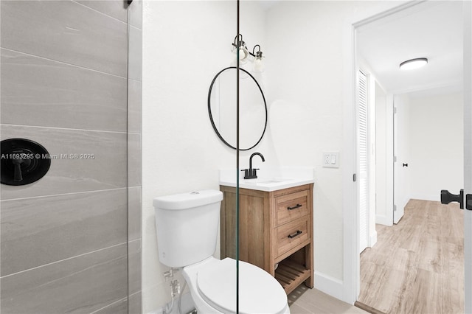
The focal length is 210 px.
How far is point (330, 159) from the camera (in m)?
1.555
